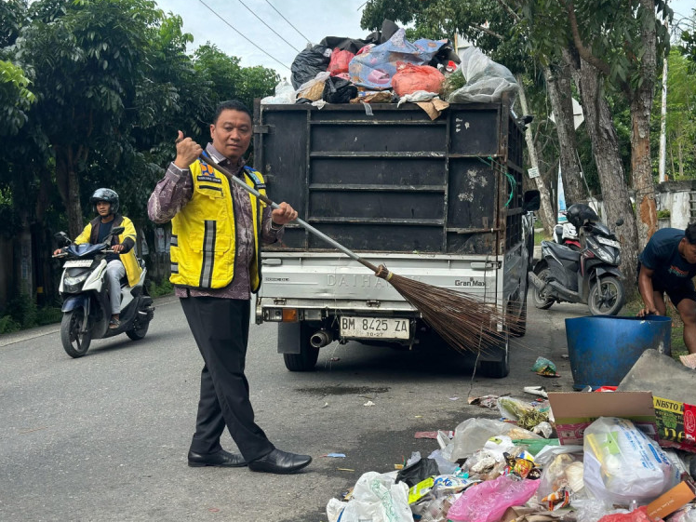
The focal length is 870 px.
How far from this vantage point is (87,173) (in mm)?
16509

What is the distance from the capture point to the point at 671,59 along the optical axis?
117 ft

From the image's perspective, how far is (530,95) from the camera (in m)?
26.6

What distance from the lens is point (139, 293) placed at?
1031 cm

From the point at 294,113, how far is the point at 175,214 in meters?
3.02

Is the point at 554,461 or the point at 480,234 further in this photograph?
the point at 480,234

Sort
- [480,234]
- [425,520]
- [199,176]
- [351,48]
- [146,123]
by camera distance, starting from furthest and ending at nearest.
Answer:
[146,123]
[351,48]
[480,234]
[199,176]
[425,520]

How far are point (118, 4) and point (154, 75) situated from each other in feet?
16.1

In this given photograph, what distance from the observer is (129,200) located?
16703 millimetres

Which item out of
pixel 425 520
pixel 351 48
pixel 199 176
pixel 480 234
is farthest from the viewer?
pixel 351 48

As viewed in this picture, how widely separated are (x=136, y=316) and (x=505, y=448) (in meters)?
6.54

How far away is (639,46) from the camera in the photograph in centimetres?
939

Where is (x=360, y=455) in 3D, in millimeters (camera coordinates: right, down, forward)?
(74, 1145, 5103)

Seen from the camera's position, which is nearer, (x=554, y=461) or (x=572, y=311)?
(x=554, y=461)

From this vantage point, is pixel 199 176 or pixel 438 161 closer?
pixel 199 176

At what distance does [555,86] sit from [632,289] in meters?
6.35

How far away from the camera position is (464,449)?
4.73 m

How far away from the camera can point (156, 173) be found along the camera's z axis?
56.1 feet

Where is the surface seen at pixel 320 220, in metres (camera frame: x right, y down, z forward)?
(-0.23, -0.35, 7.40)

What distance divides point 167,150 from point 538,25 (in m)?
10.5

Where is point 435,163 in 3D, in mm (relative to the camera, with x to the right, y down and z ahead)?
(726, -807, 7150)

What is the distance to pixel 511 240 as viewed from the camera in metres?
7.96

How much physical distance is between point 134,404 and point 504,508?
3.80 meters
